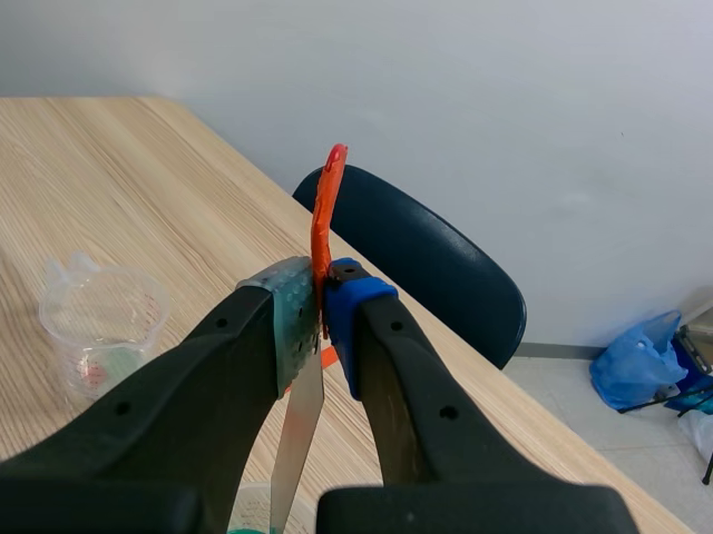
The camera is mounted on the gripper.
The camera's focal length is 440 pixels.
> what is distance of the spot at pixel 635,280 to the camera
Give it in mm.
Looks like 1516 millimetres.
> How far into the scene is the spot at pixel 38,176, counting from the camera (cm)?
Roughly 56.9 centimetres from the viewpoint.
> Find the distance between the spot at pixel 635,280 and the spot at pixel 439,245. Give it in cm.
Best guess: 120.0 centimetres.
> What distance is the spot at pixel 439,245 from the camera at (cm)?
It's about 66.4 centimetres away.
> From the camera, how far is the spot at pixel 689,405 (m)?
It's about 1.775 metres away.
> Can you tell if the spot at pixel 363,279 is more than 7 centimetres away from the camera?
Yes.
